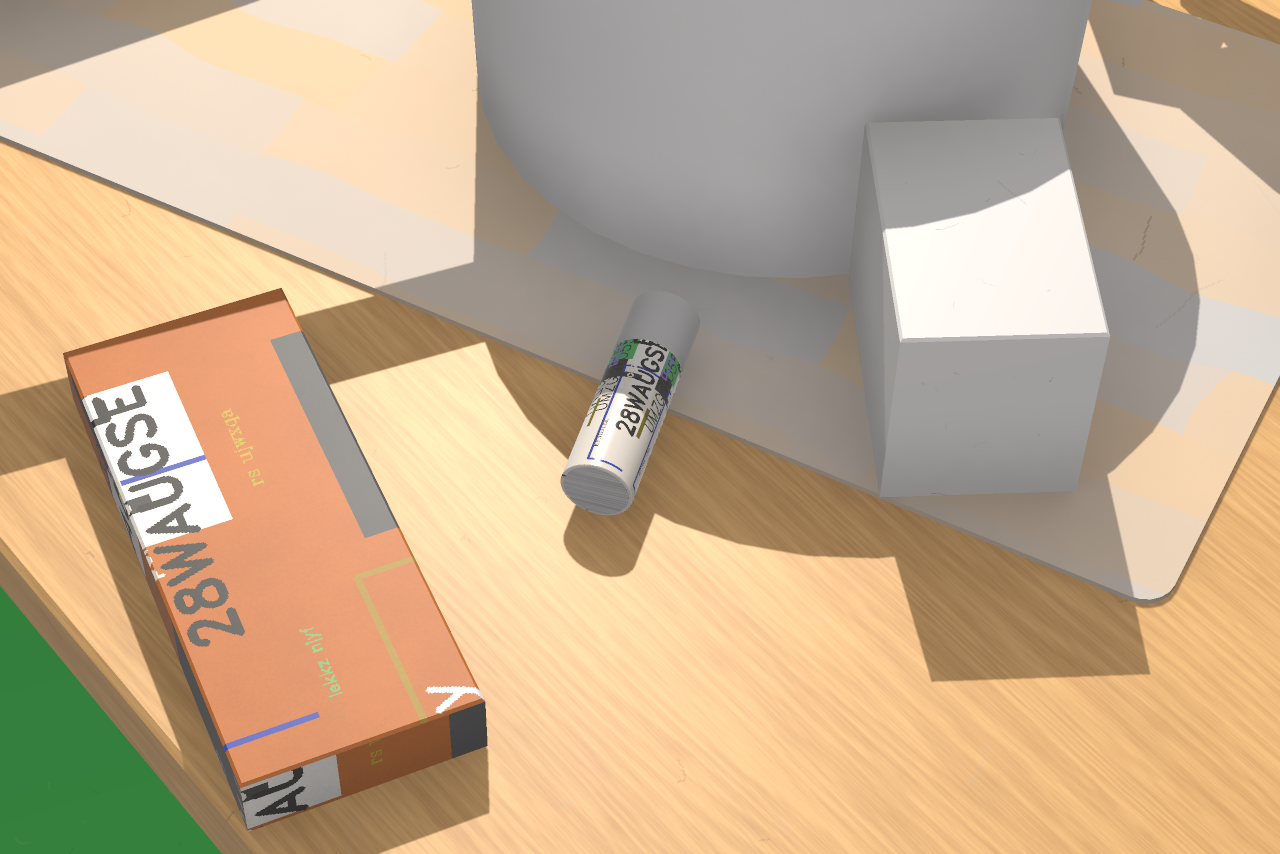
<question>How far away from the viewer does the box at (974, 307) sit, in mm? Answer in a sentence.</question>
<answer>It's about 691 millimetres away.</answer>
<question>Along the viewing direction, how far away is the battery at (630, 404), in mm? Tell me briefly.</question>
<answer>727 millimetres, roughly.</answer>
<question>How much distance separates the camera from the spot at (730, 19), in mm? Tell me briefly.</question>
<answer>Somewhere near 712 millimetres.</answer>
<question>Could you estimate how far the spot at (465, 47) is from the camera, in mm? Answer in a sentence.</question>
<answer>I'd say 856 millimetres.</answer>
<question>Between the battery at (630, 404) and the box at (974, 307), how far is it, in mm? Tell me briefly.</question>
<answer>Roughly 102 millimetres in a straight line.</answer>
